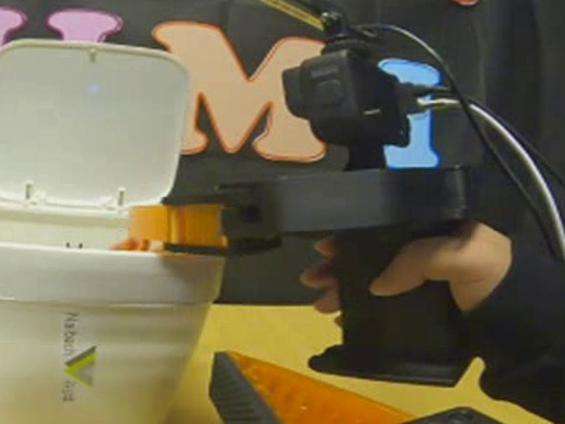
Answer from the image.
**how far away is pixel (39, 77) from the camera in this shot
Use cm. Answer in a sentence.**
The image puts pixel (39, 77) at a depth of 35.7cm.

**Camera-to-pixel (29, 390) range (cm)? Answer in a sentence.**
The camera is separated from pixel (29, 390) by 27.5cm.

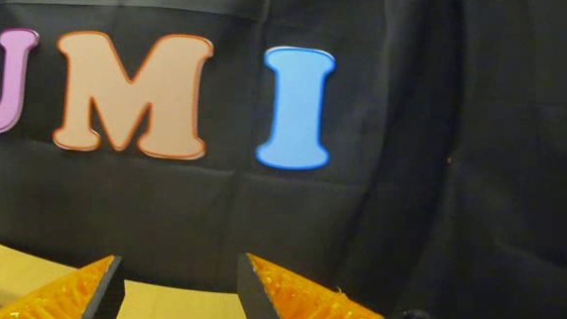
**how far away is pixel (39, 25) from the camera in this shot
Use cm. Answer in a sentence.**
The image puts pixel (39, 25) at a depth of 53.5cm.

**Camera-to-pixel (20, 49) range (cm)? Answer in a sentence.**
The camera is separated from pixel (20, 49) by 52.7cm.

